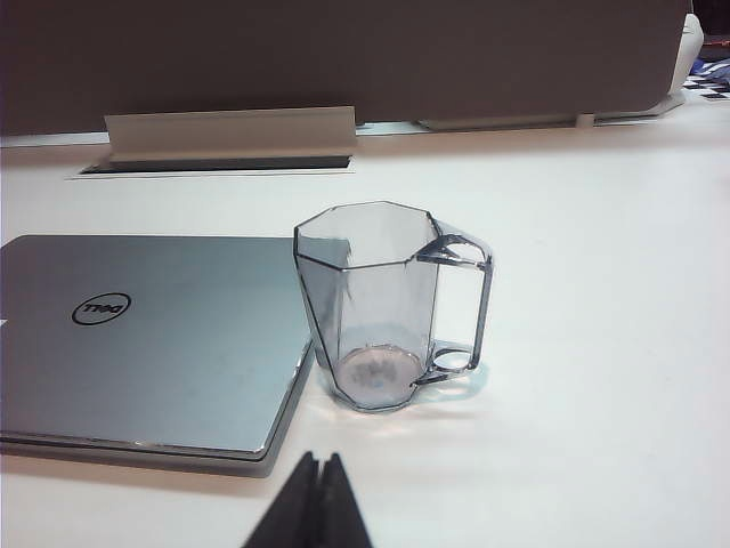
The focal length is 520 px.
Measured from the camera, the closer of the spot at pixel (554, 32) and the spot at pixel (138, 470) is the spot at pixel (138, 470).
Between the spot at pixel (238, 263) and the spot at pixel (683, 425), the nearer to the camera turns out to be the spot at pixel (683, 425).
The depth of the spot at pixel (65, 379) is 31.6 cm.
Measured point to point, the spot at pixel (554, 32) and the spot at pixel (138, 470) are 66.2 cm apart.
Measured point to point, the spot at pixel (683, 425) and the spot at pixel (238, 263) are 32.4 cm apart.
